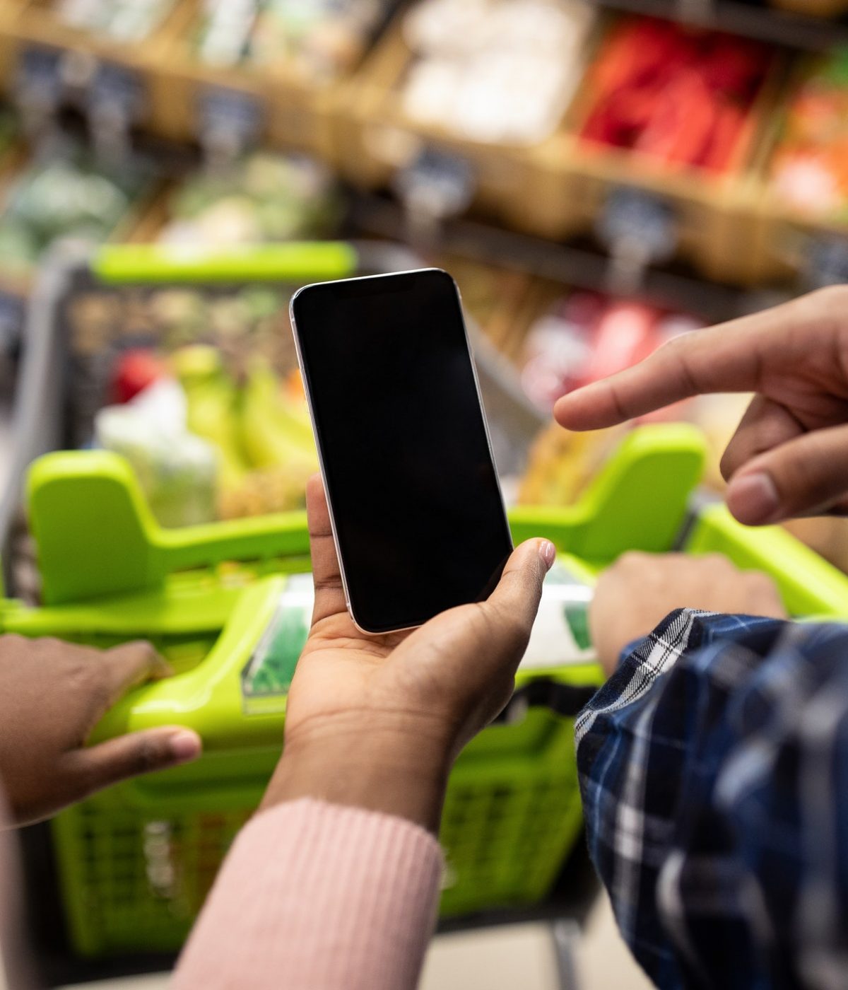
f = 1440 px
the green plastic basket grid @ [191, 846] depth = 1.20 m
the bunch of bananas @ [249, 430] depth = 1.52 m
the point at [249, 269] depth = 1.54 m
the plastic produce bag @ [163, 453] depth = 1.36 m
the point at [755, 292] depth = 1.87 m
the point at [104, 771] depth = 1.06 m
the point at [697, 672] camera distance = 0.86 m
